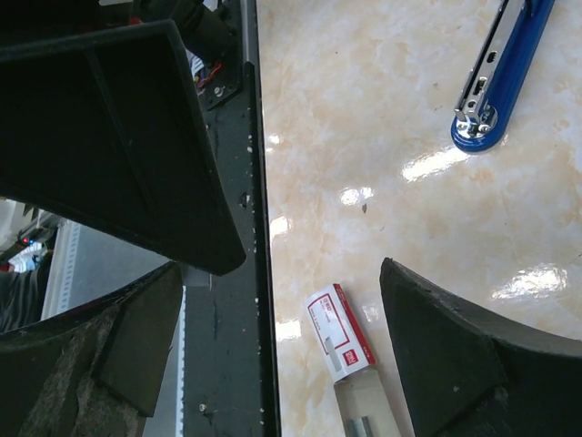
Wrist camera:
Compute the depth of the stapler at (505, 73) in camera coordinates. I need it in centimeters. Reply in plain English.
=> The distance from the camera to the stapler at (505, 73) is 25.6 centimetres.
What's the straight distance from point (248, 110) over to point (267, 154) (centimeters)? Reply in plain English.
=> The 3D distance between point (248, 110) and point (267, 154) comes to 8.1 centimetres.
Is point (321, 166) or is point (10, 131) the farther one from the camera? Reply in plain English.
=> Given point (321, 166) and point (10, 131), the farther one from the lens is point (321, 166).
Can you see whether point (112, 234) or point (469, 51) is farther from the camera? Reply in plain English.
=> Between point (469, 51) and point (112, 234), the one that lies farther from the camera is point (469, 51).
Depth of point (35, 164) from the viewer (centimeters)? Reply in plain English.
=> The depth of point (35, 164) is 9.5 centimetres.
In this picture, how far from the camera is point (248, 110) (centimeters)? Reply in plain English.
=> From where the picture was taken, point (248, 110) is about 45.9 centimetres away.
For this image, determine the depth of point (267, 154). I need it in centimeters. Reply in plain English.
=> In this image, the depth of point (267, 154) is roughly 41.8 centimetres.
Give the 3D distance separating the stapler at (505, 73) and point (321, 166). I need it in centimeters. Reply in plain English.
=> Point (321, 166) lies at a distance from the stapler at (505, 73) of about 17.1 centimetres.
